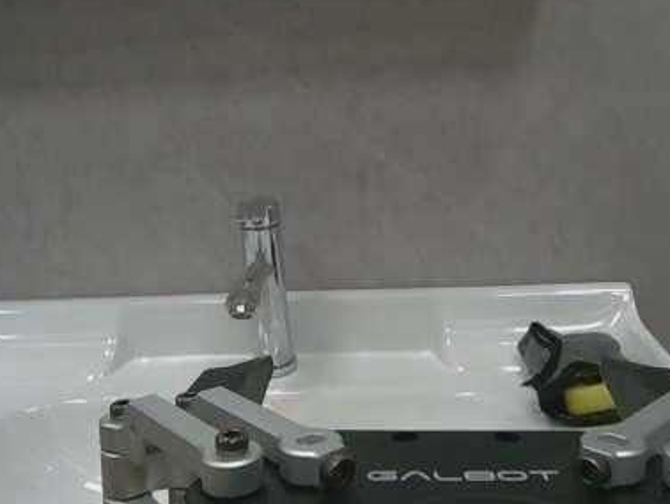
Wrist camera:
From where the picture was taken, the point at x=527, y=405 is about 65.4 cm away.
From where the picture was taken, the point at x=59, y=384 is about 78.5 cm away.
From where the picture was taken, the point at x=128, y=75 is about 79.0 cm away.
From where the picture was taken, the point at x=463, y=73 is about 74.5 cm away.
From where the picture was taken, the point at x=667, y=270 is about 77.2 cm away.
